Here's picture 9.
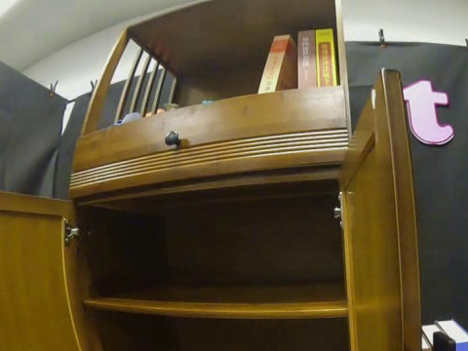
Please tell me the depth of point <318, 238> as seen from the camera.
73.1 centimeters.

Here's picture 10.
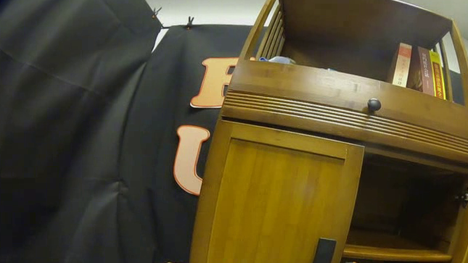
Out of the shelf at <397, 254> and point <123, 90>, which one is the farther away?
Point <123, 90>.

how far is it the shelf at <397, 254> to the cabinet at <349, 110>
33.1 centimeters.

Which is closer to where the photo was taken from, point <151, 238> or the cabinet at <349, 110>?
The cabinet at <349, 110>.

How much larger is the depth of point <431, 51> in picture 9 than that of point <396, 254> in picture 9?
84.6 centimeters.

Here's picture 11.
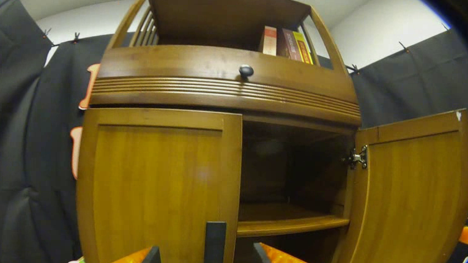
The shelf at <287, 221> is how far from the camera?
35.3 centimeters.

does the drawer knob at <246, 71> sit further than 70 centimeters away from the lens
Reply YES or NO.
NO.

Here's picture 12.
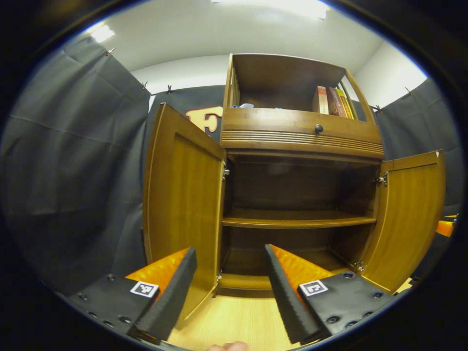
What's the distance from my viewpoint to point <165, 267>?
9.0 centimeters.

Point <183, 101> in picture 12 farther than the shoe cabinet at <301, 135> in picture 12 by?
62.9 centimeters.

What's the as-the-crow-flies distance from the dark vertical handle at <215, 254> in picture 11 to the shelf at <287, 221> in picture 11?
17.5 centimeters.

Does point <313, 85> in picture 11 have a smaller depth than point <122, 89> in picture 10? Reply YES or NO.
YES.

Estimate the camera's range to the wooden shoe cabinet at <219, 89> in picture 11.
33.0 centimeters.

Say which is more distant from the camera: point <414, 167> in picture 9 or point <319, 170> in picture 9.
Point <414, 167> in picture 9.

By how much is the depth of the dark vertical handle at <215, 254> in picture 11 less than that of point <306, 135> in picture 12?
15.5 centimeters.

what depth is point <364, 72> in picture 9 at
104.2 centimeters.

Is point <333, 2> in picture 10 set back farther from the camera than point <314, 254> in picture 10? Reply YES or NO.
YES.

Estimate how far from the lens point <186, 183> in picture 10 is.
93.9 centimeters.

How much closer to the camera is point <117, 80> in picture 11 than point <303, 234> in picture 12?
40.5 centimeters.

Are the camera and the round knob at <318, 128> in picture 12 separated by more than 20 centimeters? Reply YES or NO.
YES.

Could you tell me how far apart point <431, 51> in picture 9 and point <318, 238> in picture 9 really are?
97.7 centimeters.

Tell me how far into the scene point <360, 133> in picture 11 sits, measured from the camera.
36.4 centimeters.

